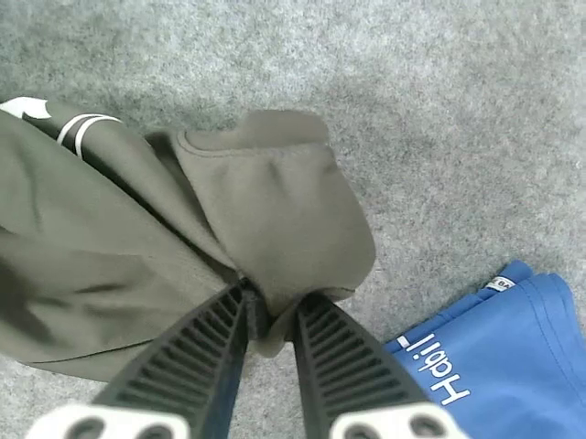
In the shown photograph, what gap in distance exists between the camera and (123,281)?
20.8 cm

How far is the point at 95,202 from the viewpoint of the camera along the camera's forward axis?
0.568 feet

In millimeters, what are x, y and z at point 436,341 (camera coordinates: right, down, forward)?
(81, 74, 251)

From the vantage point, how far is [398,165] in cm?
25.1

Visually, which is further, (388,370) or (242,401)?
(242,401)

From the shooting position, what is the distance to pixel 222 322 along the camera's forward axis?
4.25 inches

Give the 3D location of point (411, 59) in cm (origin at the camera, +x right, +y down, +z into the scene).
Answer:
(6.4, -9.4, 24.2)

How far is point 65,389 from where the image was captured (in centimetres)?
24.9

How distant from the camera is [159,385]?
0.085 m

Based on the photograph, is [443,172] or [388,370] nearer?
[388,370]

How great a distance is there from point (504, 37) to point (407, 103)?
0.230 ft

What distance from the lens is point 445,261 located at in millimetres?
266

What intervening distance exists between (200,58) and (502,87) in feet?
0.588

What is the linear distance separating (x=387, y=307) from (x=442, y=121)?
0.398ft

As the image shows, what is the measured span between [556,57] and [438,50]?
0.077 meters

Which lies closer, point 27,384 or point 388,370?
point 388,370

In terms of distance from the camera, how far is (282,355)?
26.4 cm
